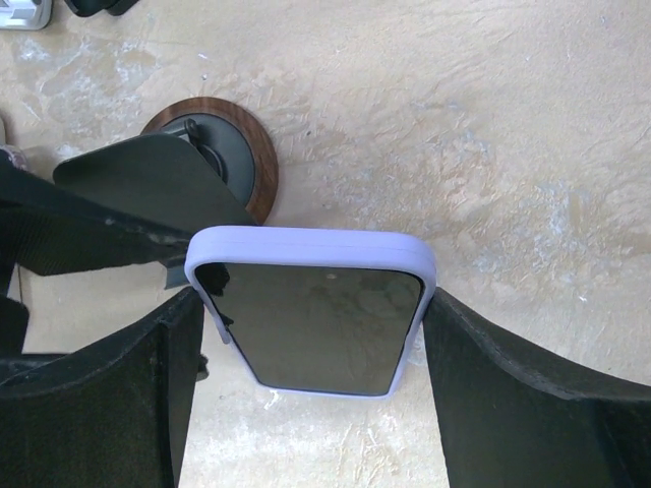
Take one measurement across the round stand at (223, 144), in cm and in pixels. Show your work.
Actual size ≈ 8.3 cm
Edges: (172, 104), (277, 187)
Apparent size = √((277 − 172)² + (187 − 104)²) = 134 px
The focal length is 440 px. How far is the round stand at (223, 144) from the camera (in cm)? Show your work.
Depth = focal length × actual size / apparent size = 440 × 8.3 / 134 = 27.3 cm
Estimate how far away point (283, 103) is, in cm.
25.7
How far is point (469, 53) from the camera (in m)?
0.238
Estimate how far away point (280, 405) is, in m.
0.260
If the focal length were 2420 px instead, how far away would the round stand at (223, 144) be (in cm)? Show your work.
Depth = focal length × actual size / apparent size = 2420 × 8.3 / 134 = 149.9 cm
